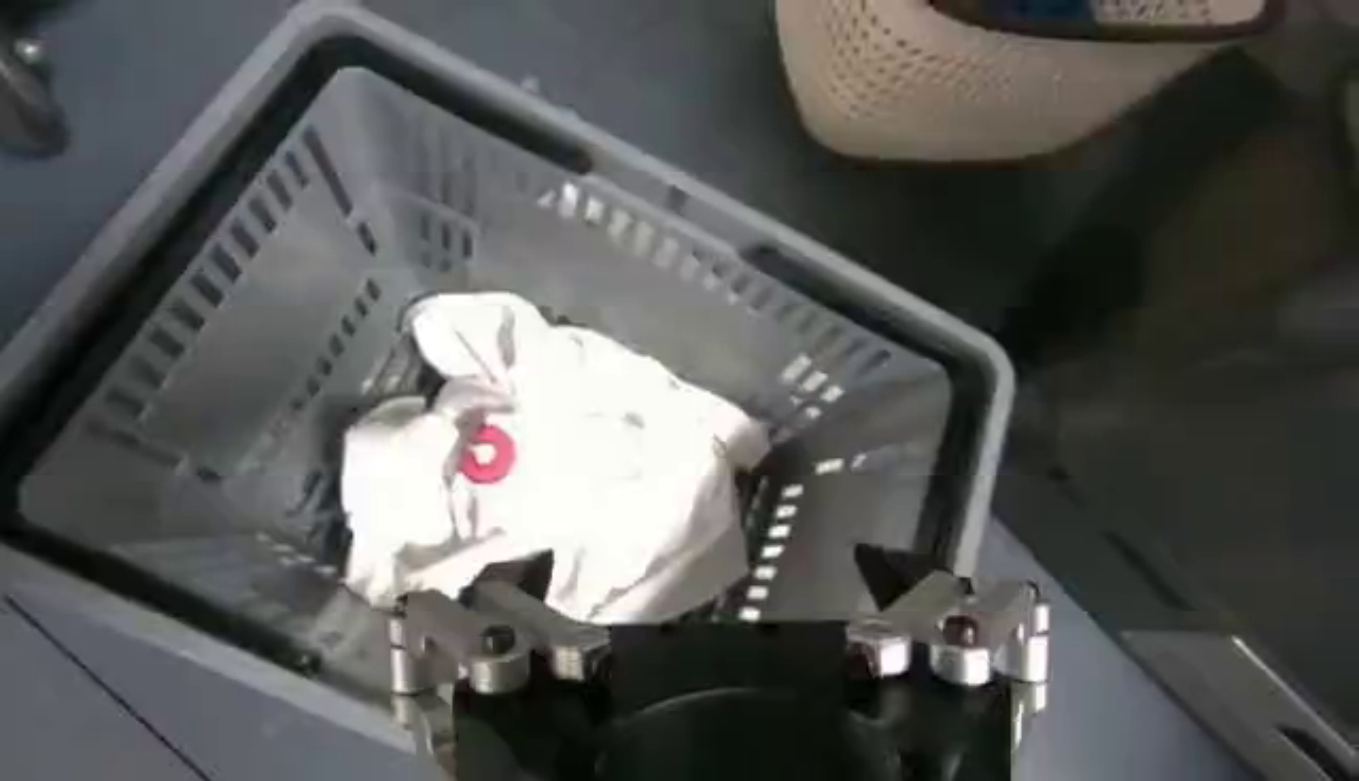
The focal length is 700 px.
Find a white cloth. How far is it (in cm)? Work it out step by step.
Pixel: (555, 478)
Edge pixels: (346, 440), (737, 473)
Apparent span = √((737 − 346)² + (473 − 440)²) = 392 px
True span ≈ 28.4 cm
Depth = focal length × true span ÷ apparent span = 700 × 28.4 ÷ 392 = 50.7 cm
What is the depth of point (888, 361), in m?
0.421
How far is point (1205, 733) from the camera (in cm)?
61.7
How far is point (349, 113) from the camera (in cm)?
39.6
